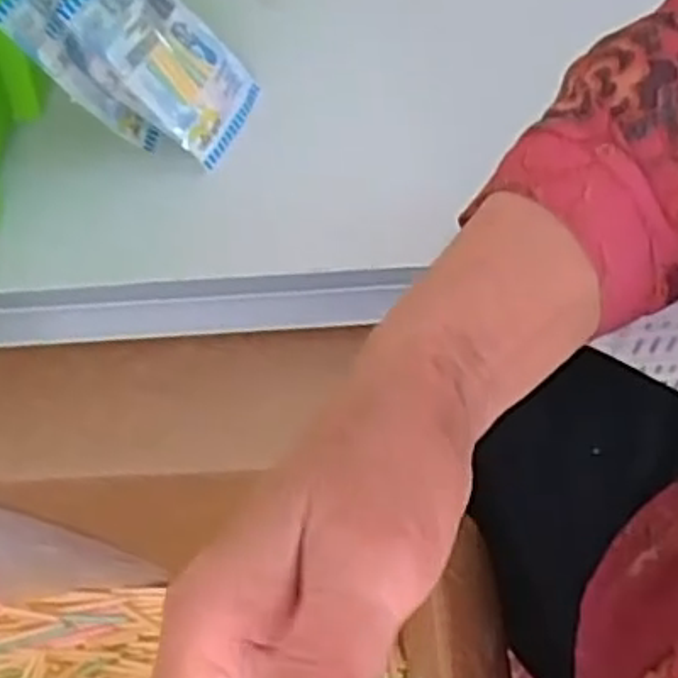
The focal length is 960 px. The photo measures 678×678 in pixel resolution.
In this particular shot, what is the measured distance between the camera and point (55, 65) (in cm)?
46.0

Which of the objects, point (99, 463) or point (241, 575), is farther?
point (99, 463)

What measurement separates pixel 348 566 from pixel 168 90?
1.106ft

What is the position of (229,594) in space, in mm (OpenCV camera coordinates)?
(-23, 54, 205)

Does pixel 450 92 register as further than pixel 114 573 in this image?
Yes

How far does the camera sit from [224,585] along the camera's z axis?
206 millimetres

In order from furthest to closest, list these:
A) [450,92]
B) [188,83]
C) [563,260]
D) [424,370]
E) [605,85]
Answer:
[450,92]
[188,83]
[605,85]
[563,260]
[424,370]

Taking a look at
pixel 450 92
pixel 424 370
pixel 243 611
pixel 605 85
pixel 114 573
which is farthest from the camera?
pixel 450 92

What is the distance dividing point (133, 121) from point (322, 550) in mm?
341

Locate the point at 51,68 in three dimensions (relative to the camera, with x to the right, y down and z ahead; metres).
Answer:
(-0.139, -0.131, 0.462)

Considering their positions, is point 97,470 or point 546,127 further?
point 97,470

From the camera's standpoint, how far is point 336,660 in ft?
0.61

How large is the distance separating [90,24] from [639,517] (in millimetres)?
364

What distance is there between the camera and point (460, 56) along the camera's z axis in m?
1.36

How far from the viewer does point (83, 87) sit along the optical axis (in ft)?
1.54

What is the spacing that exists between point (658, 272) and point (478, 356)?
99 mm

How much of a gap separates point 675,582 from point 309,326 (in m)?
0.21

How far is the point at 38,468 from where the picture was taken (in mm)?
492

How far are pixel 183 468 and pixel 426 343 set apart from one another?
0.28m

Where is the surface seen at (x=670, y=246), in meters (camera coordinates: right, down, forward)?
(0.110, -0.031, 0.323)

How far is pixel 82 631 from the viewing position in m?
0.60

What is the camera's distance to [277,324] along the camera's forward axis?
19.85 inches

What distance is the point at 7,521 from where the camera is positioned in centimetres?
51.6
